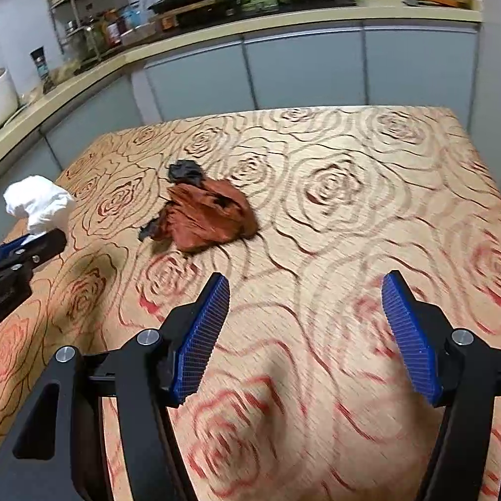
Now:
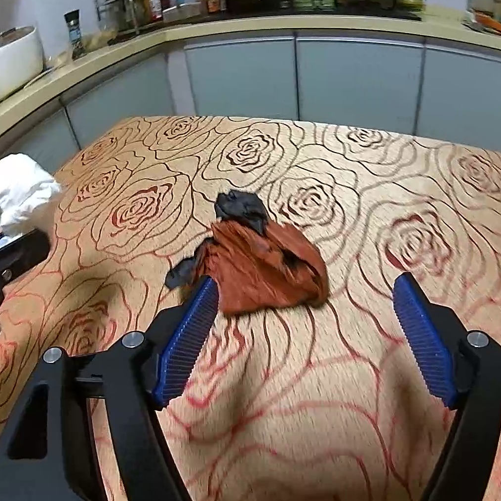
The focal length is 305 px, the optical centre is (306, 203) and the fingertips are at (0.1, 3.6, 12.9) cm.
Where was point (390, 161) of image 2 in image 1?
[316, 129]
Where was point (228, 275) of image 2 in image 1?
[182, 223]
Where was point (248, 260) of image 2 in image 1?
[195, 210]
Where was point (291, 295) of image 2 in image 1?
[228, 229]
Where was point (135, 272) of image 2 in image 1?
[118, 243]
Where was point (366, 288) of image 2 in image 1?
[288, 220]
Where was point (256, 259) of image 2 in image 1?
[199, 206]
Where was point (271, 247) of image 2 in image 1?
[206, 194]
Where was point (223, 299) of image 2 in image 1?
[179, 240]
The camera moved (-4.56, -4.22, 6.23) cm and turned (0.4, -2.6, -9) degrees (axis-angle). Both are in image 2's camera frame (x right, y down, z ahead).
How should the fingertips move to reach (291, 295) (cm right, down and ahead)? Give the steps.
Same point in image 1: (228, 229)
Lens distortion: small
Corrected for the turn = (228, 229) rotated by (-0.4, 2.6, 9) degrees = (239, 220)
Disparity in y = 220 - 295 = -75 px
Pixels from centre = 220 - 203 = 17 px
Depth = (focal length · move down - pixels from centre · move ahead) / disparity = (305 · (-4.22) - 17 · 6.23) / (-75) = (-1287.1 - 105.91) / (-75) = -1393.01 / (-75) = 18.6 cm
Right of the camera ≈ -0.9 cm
Down from the camera ≈ 5.8 cm
Offset = (right, down, depth) - fingertips = (-0.9, 5.8, 18.6) - (0.1, 3.6, 12.9) = (-1.0, 2.2, 5.7) cm
Between the fingers? no
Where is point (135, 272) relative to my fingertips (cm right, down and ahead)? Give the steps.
Same point in image 1: (118, 243)
Lens distortion: too large to triangulate
Estimated depth ≈ 21.0 cm
Right of the camera ≈ -13.5 cm
Down from the camera ≈ 5.5 cm
Offset = (right, down, depth) - fingertips = (-13.5, 5.5, 21.0) - (0.1, 3.6, 12.9) = (-13.6, 1.9, 8.1) cm
Between the fingers? no
